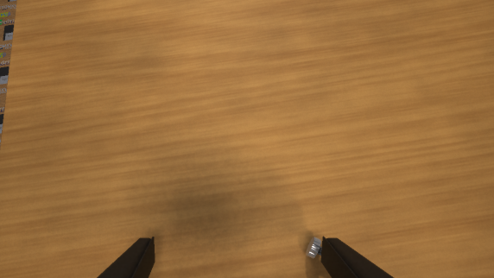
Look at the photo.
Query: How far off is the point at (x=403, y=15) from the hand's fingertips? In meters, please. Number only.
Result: 0.228
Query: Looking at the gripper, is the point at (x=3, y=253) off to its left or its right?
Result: left
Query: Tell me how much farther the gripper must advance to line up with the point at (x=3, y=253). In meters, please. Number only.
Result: 0.029
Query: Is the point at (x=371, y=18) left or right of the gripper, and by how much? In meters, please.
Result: 0.111 right
